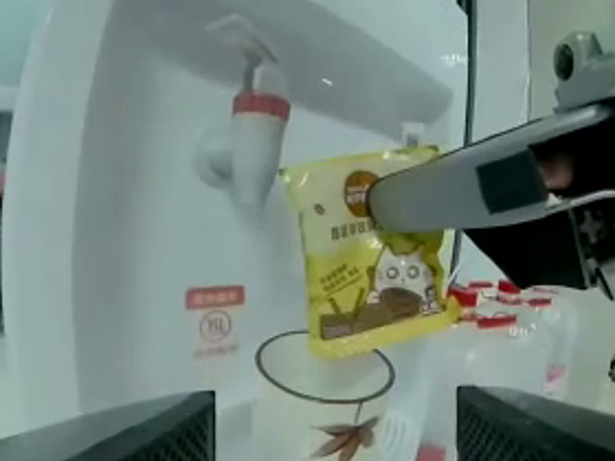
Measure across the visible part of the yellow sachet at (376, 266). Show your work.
Real size ≈ 10.1 cm
Edges: (359, 154), (389, 343)
Apparent size = √((389 - 359)² + (343 - 154)²) = 191 px
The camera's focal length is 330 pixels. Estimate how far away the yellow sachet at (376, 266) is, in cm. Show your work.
Distance from the camera = focal length · real size / apparent size = 330 · 10.1 / 191 = 17.5 cm
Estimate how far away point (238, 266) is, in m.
0.19
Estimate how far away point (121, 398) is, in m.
0.14
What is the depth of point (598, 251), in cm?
13.2
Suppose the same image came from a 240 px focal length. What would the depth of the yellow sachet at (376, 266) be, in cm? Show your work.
Distance from the camera = focal length · real size / apparent size = 240 · 10.1 / 191 = 12.7 cm
